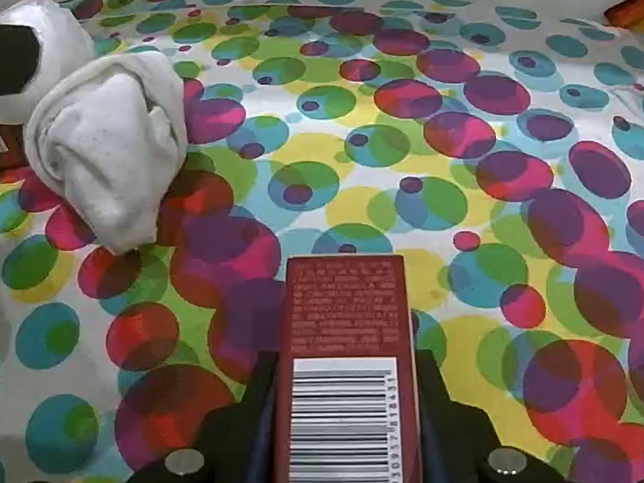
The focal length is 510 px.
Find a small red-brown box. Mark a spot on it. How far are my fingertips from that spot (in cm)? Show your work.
Where the fingertips would meet: at (346, 369), depth ~ 12.9 cm
Small red-brown box: at (344, 424), depth ~ 9.2 cm
Forward = object depth - fingertip depth = 9.2 - 12.9 = -3.7 cm
Right of the fingertips ~ -0.1 cm
Down from the fingertips ~ 0.1 cm
Distance = sqrt(forward**2 + right**2 + down**2) = sqrt((-3.7)**2 + (-0.1)**2 + 0.1**2) = 3.7 cm
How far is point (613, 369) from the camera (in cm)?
12.6
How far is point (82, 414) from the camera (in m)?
0.12
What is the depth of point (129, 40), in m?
0.26
